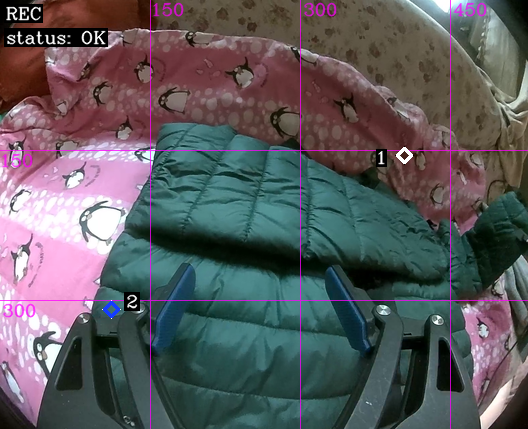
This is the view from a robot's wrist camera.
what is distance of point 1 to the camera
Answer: 32.3 cm
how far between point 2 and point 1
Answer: 46.6 cm
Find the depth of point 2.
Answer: 9.7 cm
